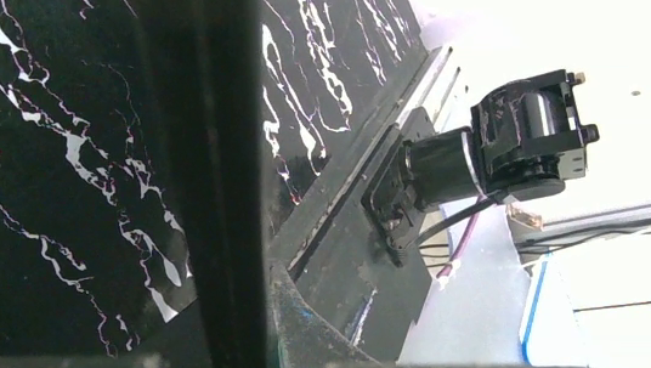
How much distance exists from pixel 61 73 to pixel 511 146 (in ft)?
1.056

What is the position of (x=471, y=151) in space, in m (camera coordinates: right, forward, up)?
(0.119, 0.452, 0.026)

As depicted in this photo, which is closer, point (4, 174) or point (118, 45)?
point (4, 174)

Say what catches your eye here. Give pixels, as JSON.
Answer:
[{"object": "dark strip", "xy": [198, 92]}]

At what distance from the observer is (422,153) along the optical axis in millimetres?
478

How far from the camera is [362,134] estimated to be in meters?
0.453

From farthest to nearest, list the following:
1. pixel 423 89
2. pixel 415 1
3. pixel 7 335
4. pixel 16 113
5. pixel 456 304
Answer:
1. pixel 415 1
2. pixel 423 89
3. pixel 456 304
4. pixel 16 113
5. pixel 7 335

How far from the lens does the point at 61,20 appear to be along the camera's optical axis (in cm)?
22.2

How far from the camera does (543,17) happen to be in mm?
673

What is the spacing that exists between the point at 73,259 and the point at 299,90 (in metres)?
0.224

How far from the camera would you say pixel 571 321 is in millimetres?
930

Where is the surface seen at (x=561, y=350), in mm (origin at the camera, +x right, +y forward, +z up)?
(352, 823, -251)

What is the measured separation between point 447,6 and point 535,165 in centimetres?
35.9

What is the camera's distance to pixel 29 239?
0.185 m

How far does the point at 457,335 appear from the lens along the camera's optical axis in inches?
20.30

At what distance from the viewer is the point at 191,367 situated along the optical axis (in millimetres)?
71

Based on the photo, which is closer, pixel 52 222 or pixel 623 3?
pixel 52 222

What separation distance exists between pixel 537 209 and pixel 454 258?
0.999 feet
